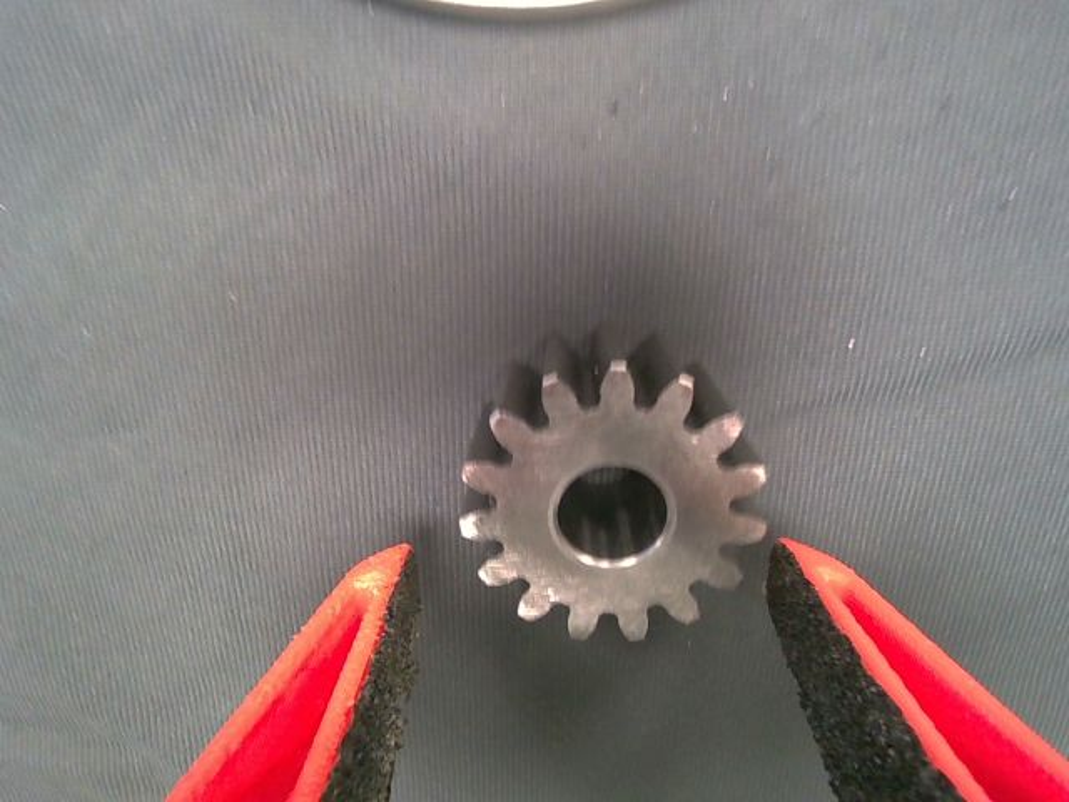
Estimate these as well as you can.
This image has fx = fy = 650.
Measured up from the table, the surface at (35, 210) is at 0.0 centimetres.
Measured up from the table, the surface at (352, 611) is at 3.6 centimetres.
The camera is 10.0 centimetres above the table.
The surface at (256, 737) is 5.5 centimetres above the table.
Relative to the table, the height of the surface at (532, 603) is 2.5 centimetres.
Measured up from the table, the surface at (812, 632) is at 3.6 centimetres.
